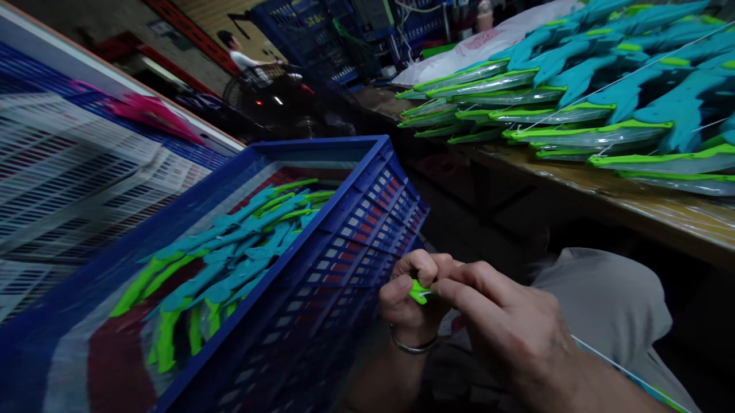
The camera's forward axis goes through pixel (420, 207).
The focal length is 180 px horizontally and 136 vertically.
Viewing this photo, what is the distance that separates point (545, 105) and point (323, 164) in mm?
650

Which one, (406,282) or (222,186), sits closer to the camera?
(406,282)

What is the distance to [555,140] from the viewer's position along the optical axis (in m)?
0.285

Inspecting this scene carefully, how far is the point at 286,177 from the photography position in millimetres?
777

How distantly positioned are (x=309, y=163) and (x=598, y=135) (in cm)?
77.0

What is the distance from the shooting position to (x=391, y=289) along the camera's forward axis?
0.160 meters

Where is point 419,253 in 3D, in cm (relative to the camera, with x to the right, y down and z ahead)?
(-0.1, 6.1, 18.0)

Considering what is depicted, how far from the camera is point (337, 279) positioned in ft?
1.260

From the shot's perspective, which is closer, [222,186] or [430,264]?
[430,264]

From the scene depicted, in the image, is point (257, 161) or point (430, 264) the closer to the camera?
point (430, 264)

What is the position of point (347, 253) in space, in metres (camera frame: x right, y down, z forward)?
(-0.159, 0.134, 0.398)

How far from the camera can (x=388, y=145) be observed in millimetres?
416

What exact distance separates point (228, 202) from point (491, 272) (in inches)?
36.04

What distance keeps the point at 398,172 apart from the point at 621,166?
1.378 feet

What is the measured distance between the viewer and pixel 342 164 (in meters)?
0.580

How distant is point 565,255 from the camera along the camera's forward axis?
357 millimetres

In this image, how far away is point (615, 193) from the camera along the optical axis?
12.18 inches

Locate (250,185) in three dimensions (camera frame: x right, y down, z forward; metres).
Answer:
(-0.641, -0.107, 0.684)

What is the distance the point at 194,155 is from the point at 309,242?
7.639 feet

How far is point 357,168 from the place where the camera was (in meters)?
0.361

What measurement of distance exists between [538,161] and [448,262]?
1.226ft
